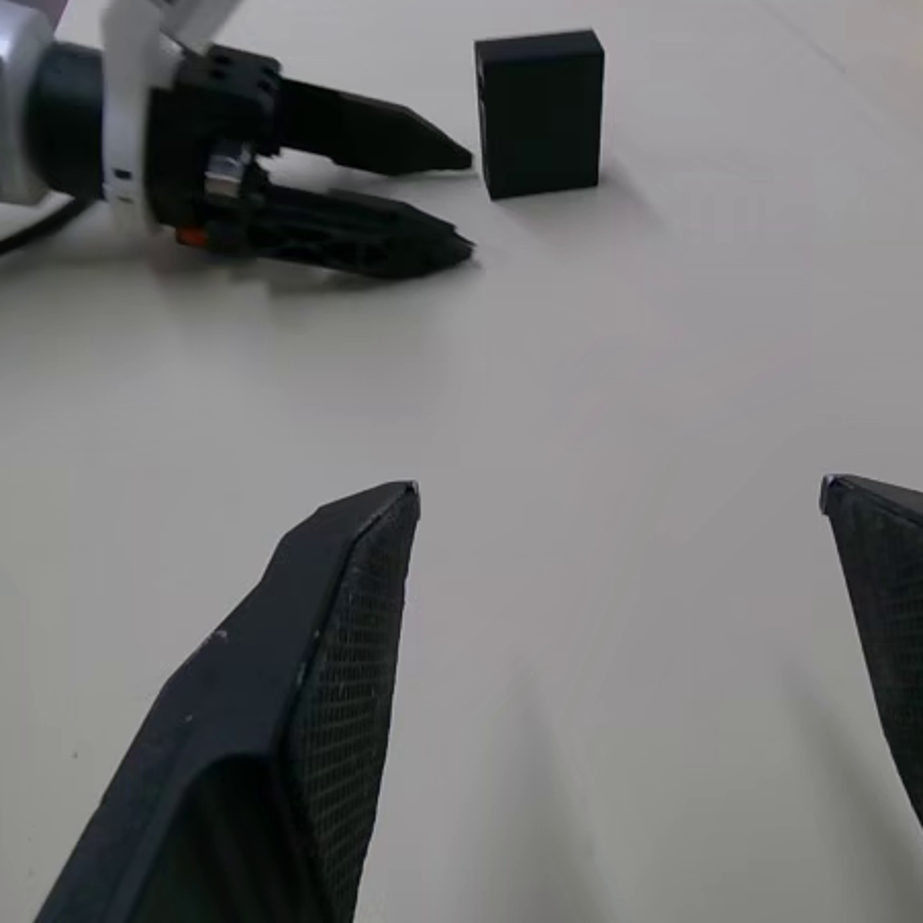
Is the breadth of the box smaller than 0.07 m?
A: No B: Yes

B

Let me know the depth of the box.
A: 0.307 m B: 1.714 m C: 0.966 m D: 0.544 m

A

